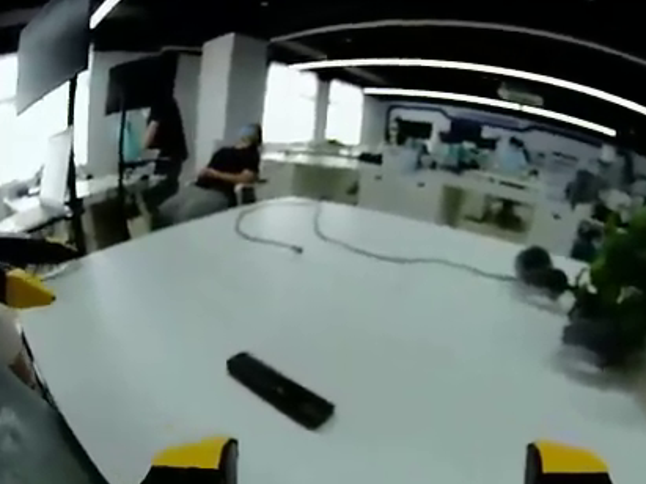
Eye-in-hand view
Which is farther out, pixel column 440, row 439 or pixel column 378, row 189? Tell me briefly.
Answer:
Pixel column 378, row 189, by depth.
Please determine whether pixel column 643, row 164 is closer to the camera than pixel column 582, row 348.
Answer:
No.
Of pixel column 227, row 271 and pixel column 110, row 129, which is a longer way from the camera? Tell me briefly.
Answer:
Pixel column 110, row 129 lies farther out.
From this vantage point, how far off is pixel column 359, row 164? A rough figure will do. Tell me briefly.
Answer:
I'd estimate 3.3 m.
How far off is pixel column 359, row 164 from pixel column 440, row 439? A rough figure will do. Tell me briefly.
Answer:
It's about 3.2 m.
Distance between pixel column 582, row 348 and pixel column 227, row 271 please
A rough figure will do. Tell me briefly.
Answer:
My estimate is 0.7 m.
